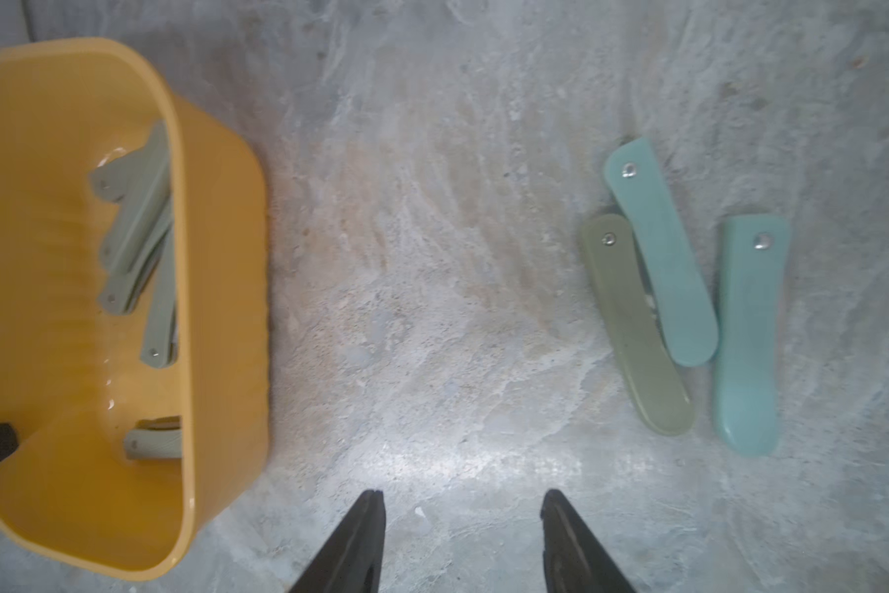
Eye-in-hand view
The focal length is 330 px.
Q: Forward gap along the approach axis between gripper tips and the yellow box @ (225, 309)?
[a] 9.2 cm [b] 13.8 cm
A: a
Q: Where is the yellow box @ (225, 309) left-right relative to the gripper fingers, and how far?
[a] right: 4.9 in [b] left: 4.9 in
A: b
